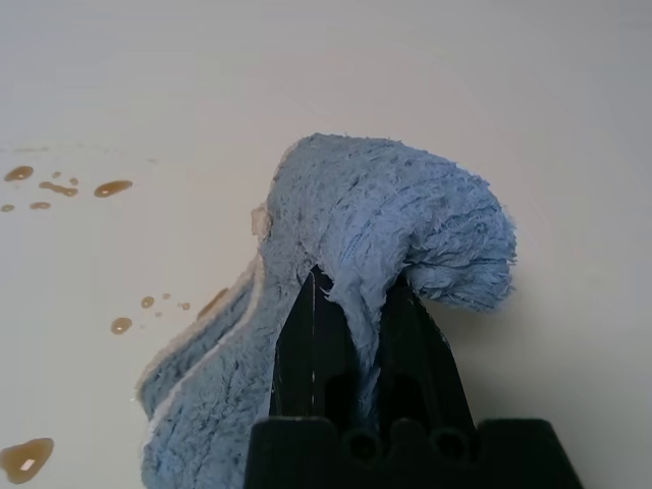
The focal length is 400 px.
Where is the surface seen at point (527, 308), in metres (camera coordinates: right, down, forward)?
(0.088, 0.027, 0.168)

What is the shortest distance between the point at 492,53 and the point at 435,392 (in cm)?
26.7

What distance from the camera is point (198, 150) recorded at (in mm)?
234

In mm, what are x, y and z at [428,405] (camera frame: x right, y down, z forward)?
(19, 29, 71)

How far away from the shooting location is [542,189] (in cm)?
20.2

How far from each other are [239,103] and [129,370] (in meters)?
0.171

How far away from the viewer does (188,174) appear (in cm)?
22.4

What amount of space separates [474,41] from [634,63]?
9.9cm

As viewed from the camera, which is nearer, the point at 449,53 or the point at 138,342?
the point at 138,342

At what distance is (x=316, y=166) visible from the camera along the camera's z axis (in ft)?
0.403

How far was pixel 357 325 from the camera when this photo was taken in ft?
0.302

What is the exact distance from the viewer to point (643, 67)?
0.820 ft

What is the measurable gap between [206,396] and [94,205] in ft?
0.490

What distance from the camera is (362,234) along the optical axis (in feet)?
0.320

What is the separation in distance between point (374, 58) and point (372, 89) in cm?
3.3

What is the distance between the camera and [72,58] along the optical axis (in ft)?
0.968

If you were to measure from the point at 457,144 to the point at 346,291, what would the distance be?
0.162 metres

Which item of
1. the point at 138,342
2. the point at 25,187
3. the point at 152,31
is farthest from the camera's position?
the point at 152,31

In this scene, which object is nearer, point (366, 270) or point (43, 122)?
point (366, 270)

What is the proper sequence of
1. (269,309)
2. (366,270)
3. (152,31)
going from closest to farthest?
(366,270) < (269,309) < (152,31)

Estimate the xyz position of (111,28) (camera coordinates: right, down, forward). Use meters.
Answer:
(-0.166, -0.172, 0.315)

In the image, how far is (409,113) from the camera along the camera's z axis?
0.240 metres

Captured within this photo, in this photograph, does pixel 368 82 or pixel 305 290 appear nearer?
pixel 305 290
